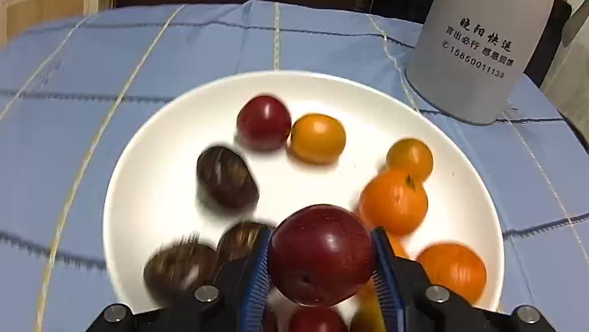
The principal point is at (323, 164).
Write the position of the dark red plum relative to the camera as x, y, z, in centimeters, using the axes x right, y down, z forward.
(0.0, 3.1, 9.8)
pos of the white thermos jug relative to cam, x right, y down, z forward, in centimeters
(18.0, -13.3, 25.9)
